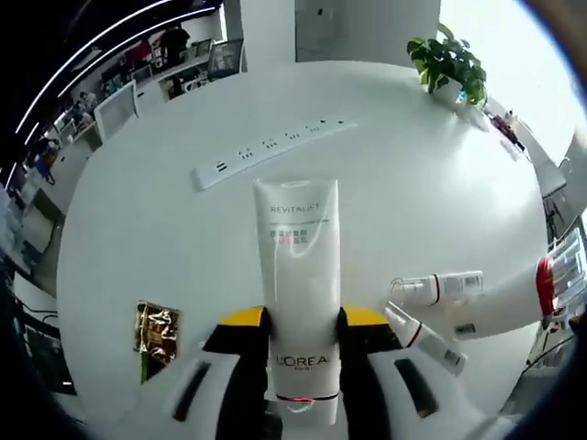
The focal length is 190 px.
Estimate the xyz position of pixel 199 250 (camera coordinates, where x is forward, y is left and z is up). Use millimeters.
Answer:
(191, 107, -34)

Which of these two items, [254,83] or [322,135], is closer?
[322,135]

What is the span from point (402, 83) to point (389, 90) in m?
0.207

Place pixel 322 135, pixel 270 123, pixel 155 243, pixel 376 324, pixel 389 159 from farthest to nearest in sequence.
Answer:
pixel 270 123, pixel 322 135, pixel 389 159, pixel 155 243, pixel 376 324

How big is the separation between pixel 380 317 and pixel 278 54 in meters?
2.915

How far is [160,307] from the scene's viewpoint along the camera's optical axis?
0.502 feet

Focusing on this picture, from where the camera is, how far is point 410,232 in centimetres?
19.8

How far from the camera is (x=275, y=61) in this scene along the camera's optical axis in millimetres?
1962

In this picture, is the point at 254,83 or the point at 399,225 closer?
the point at 399,225

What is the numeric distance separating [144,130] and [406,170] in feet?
2.157

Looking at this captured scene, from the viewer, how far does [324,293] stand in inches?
3.76

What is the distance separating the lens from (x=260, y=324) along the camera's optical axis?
0.086 m

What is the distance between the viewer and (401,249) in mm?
187

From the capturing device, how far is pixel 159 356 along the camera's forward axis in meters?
0.121

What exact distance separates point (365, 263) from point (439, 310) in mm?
104

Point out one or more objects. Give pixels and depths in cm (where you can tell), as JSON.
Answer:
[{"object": "potted plant", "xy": [448, 60]}, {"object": "white power strip", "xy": [270, 150], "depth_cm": 27.9}, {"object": "white pump bottle", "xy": [499, 298]}, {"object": "gold foil packet", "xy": [157, 329], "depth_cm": 13.8}]

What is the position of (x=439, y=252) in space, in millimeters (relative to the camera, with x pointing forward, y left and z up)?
(182, -170, -39)

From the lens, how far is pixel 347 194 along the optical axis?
0.751 ft
